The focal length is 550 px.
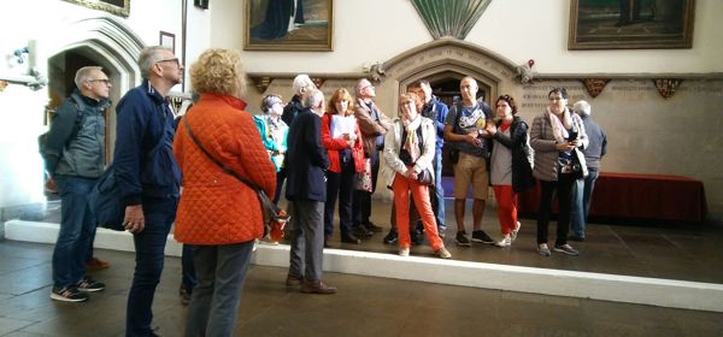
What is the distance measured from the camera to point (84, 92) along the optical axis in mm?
3553

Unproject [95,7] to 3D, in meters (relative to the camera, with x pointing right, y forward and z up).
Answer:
(-3.38, 6.96, 2.04)

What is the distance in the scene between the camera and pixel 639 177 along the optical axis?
7207mm

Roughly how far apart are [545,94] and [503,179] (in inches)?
154

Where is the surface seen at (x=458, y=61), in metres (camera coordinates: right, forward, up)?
(1.51, 8.54, 1.66)

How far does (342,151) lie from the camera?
4809 mm

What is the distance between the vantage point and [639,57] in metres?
7.88

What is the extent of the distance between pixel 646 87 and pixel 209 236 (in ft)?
24.7

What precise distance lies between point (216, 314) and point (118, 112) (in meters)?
1.05

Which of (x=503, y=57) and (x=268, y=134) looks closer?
(x=268, y=134)

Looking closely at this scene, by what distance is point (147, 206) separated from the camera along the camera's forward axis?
2.56 metres

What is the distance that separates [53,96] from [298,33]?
154 inches

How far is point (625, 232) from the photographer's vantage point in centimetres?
650

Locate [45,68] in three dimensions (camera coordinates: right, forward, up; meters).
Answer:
(-3.55, 6.15, 1.13)

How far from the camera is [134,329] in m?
2.57

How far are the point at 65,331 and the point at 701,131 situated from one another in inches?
318

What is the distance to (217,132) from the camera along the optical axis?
2123mm

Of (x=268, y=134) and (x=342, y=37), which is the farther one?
(x=342, y=37)

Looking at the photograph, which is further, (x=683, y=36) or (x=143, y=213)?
(x=683, y=36)

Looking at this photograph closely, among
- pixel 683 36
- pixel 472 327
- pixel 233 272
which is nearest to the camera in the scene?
pixel 233 272

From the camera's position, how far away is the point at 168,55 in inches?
103

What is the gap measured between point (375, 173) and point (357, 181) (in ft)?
1.61

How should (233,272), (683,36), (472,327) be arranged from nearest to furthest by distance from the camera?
1. (233,272)
2. (472,327)
3. (683,36)
